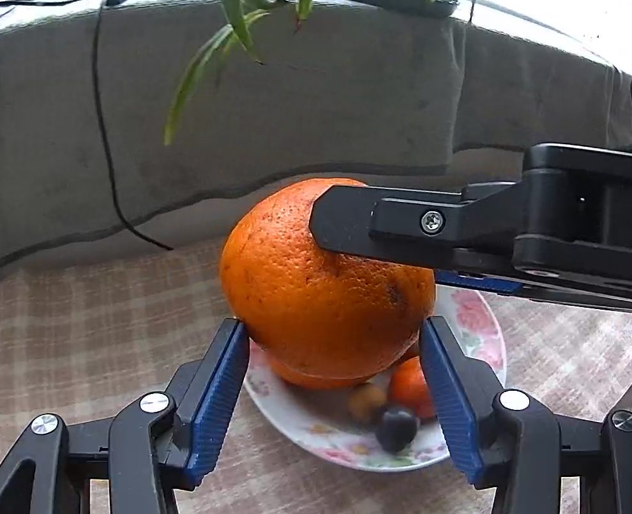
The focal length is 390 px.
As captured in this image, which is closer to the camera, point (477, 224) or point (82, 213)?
point (477, 224)

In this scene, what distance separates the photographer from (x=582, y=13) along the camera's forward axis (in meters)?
1.298

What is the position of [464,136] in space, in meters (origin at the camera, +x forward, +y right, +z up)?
(0.403, 0.166, 0.134)

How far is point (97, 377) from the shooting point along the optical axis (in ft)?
0.738

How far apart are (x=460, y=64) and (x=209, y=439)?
361 millimetres

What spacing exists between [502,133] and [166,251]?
1.320ft

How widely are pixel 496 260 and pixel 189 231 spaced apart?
297 mm

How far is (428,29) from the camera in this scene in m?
0.287

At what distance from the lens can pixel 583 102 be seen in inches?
17.92

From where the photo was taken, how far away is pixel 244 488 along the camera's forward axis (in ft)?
0.635

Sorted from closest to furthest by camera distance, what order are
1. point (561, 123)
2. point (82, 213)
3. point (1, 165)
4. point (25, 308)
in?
point (1, 165) → point (25, 308) → point (82, 213) → point (561, 123)

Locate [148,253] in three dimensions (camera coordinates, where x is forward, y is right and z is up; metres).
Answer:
(0.312, -0.142, 0.001)

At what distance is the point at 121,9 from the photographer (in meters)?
0.191

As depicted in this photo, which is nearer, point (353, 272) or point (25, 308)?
point (353, 272)

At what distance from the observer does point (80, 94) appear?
0.217 metres

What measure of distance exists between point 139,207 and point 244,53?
14.8 centimetres

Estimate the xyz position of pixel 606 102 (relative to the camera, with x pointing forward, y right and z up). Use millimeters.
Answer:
(481, 482, 246)

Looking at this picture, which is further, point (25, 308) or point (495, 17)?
point (495, 17)

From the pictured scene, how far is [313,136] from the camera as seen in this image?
328 millimetres

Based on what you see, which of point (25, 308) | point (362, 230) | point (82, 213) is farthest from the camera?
point (82, 213)

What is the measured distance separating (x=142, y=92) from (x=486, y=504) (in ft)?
1.155

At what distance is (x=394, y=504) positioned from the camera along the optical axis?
0.630 feet

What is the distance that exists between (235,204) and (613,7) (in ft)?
6.899
